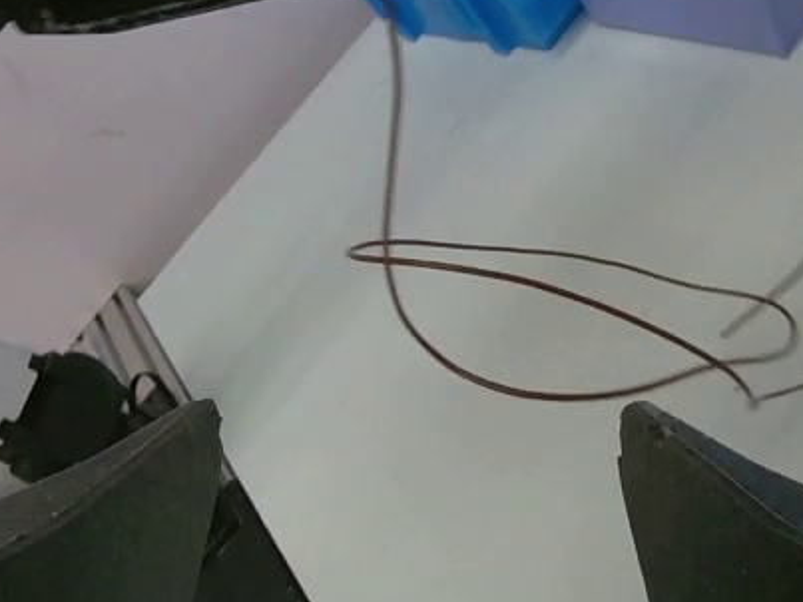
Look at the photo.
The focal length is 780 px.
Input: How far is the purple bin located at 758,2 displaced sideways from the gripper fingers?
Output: 19.0 centimetres to the right.
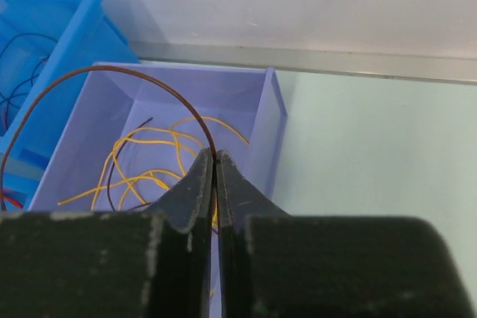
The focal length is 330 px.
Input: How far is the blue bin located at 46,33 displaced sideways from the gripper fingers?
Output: 19.6 centimetres to the left.
